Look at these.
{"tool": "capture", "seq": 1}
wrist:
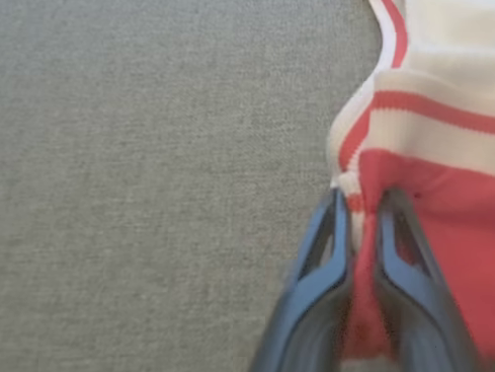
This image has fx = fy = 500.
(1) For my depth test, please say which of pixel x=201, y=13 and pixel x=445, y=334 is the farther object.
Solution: pixel x=201, y=13
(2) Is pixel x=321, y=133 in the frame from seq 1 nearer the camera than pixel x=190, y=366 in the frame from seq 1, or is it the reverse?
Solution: pixel x=190, y=366 in the frame from seq 1
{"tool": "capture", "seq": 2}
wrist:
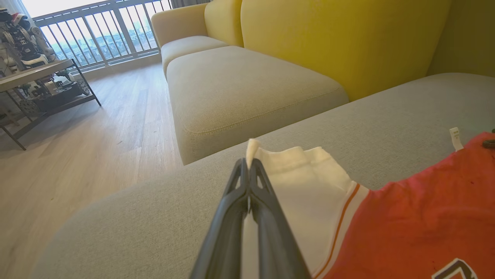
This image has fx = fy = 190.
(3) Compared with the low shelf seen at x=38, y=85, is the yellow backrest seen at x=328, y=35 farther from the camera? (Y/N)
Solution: N.
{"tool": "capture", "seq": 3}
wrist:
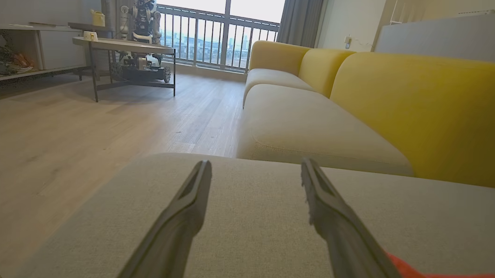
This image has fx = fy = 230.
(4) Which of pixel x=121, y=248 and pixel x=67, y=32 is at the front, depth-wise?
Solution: pixel x=121, y=248
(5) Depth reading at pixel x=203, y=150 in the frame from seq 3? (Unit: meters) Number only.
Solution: 1.348
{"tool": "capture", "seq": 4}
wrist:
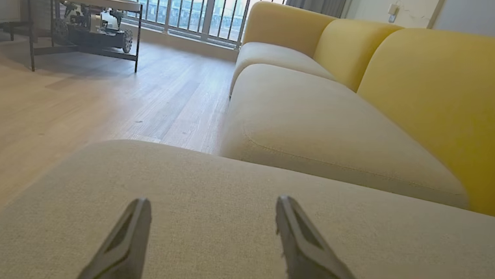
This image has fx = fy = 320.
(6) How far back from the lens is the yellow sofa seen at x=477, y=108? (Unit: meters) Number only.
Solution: 0.894
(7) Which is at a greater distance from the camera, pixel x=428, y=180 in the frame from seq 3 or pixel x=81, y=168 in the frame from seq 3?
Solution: pixel x=81, y=168 in the frame from seq 3
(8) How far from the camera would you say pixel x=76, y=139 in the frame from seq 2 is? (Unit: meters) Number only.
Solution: 1.343
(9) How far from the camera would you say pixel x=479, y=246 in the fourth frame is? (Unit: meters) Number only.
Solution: 0.419
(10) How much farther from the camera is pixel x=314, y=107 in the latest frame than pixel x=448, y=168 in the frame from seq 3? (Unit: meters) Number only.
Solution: 0.331
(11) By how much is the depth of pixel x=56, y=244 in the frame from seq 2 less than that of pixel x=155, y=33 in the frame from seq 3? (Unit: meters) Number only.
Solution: 2.427
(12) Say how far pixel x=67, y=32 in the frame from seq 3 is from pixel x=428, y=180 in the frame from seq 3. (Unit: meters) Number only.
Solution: 2.857
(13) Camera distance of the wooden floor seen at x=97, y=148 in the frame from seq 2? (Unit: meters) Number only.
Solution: 1.206
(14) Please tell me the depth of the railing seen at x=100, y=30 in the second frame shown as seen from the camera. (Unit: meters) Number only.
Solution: 2.808
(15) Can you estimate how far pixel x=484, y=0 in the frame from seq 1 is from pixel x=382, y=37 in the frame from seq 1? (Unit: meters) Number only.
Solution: 0.043
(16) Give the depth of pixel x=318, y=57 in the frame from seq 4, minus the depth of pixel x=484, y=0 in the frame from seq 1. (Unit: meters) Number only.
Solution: 2.537
